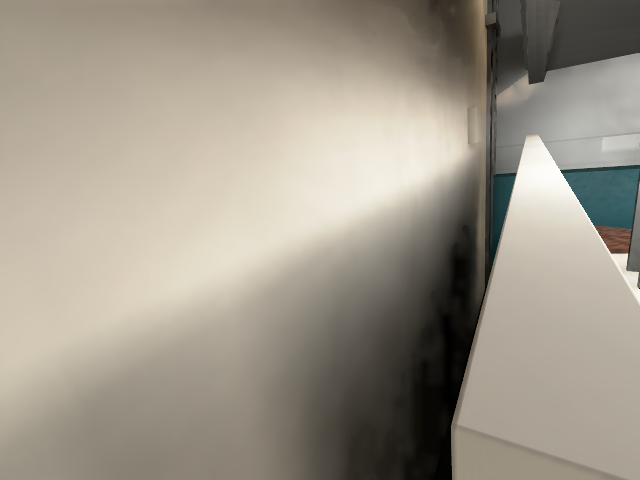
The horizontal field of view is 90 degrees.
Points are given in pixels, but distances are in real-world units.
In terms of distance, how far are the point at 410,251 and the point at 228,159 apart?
76.3 cm

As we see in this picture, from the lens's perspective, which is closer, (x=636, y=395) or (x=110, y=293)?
(x=636, y=395)

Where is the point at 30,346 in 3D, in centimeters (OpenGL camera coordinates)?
(-21.5, -7.9, -23.8)

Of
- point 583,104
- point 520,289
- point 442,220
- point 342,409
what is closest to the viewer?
point 520,289

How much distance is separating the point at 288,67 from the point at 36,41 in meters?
0.312

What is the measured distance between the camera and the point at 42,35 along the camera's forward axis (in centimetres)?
23.7

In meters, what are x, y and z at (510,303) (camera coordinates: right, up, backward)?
(0.089, -0.030, -0.151)

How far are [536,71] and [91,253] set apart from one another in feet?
6.493

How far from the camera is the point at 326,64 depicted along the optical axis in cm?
56.6

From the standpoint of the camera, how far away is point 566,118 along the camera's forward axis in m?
2.647

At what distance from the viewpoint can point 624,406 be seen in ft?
0.298

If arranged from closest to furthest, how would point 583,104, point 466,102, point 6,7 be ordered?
point 6,7
point 466,102
point 583,104

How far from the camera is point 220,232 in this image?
0.383 metres

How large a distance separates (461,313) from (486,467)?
2059mm

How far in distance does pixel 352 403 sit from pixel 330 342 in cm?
19.5

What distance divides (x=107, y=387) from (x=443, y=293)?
4.654 feet

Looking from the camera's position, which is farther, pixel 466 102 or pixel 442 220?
pixel 466 102

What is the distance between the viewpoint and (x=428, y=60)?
112.0cm

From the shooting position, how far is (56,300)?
25.0 cm

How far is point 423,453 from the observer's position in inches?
49.96

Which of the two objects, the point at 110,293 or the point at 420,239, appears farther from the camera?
the point at 420,239

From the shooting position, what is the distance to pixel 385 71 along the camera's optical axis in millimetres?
795

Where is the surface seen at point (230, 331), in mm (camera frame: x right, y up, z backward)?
(-112, -115, -402)
